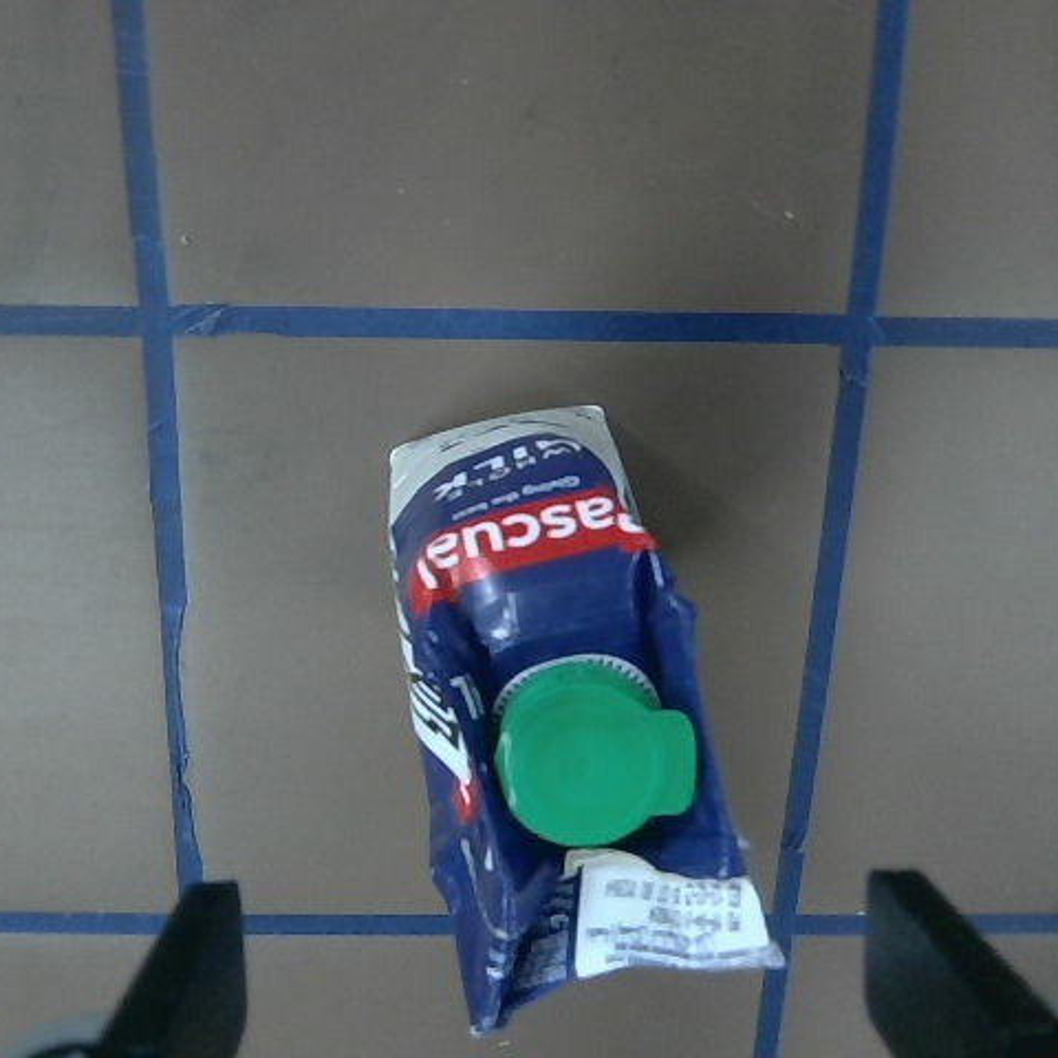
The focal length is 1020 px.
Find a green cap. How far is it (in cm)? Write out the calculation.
Location: (596, 761)
Opposite edges: (497, 752), (695, 752)
Span in the image = 695 − 497 = 198 px
True span ≈ 3.4 cm
Depth = focal length × true span / span in the image = 1020 × 3.4 / 198 = 17.5 cm
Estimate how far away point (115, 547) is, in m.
0.358
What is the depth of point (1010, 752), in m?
0.389
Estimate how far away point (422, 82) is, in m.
0.316
